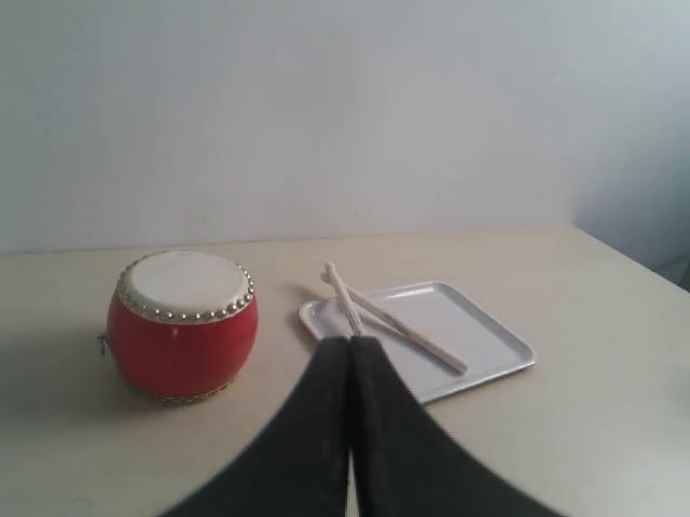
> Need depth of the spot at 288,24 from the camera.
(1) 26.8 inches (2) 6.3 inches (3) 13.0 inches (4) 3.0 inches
(1) 26.8 inches
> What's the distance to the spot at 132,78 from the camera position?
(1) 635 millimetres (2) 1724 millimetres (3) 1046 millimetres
(1) 635 millimetres
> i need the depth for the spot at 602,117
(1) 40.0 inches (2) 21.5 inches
(1) 40.0 inches
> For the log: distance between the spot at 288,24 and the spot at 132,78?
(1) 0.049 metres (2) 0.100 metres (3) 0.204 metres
(3) 0.204 metres
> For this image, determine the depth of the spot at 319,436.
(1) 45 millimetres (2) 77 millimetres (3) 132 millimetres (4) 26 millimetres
(2) 77 millimetres
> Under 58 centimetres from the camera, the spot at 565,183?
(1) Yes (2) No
(2) No
